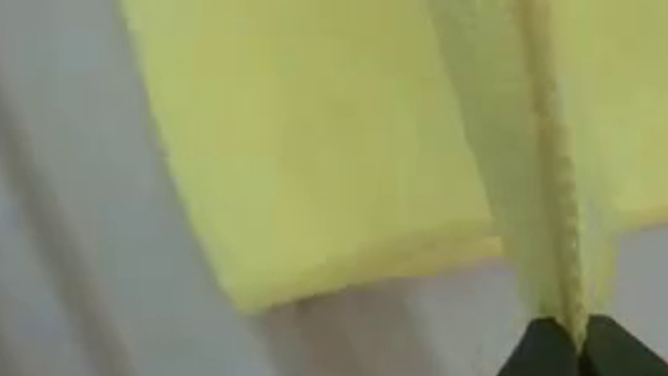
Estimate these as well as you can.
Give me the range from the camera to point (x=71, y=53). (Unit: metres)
It's 0.228 metres away.

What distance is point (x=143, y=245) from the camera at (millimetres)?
Close to 230 millimetres.

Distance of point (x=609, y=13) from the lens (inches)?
Roughly 8.1 inches from the viewpoint.

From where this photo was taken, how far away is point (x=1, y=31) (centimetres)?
Roughly 22.9 centimetres.

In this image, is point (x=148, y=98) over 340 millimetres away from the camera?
no

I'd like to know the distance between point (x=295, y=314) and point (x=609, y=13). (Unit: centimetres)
It's about 11.7 centimetres.

